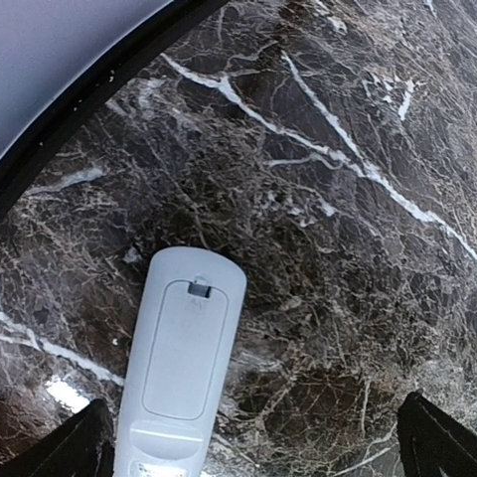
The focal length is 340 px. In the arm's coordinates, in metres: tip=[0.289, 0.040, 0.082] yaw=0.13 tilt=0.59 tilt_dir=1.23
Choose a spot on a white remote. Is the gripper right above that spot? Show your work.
White remote: at (194, 287)
Where the gripper would land: (222, 373)
Error right in the picture ≈ -0.011 m
Error up in the picture ≈ 0.039 m
Picture right, in the arm's axes = (cos(yaw), sin(yaw)) = (cos(0.13), sin(0.13)) = (0.992, 0.130)
Picture up, in the arm's axes = (-sin(yaw), cos(yaw)) = (-0.130, 0.992)
Move = error right × picture right + error up × picture up = -0.011 × (0.992, 0.130) + 0.039 × (-0.130, 0.992) = (-0.016, 0.037) m
Goal = tip + move = (0.289, 0.040) + (-0.016, 0.037) = (0.273, 0.077) m
Length of the move = √((-0.016)² + 0.037²) = 0.040 m
Lined up (within 0.02 m)? 0.040 ≥ 0.02, so no
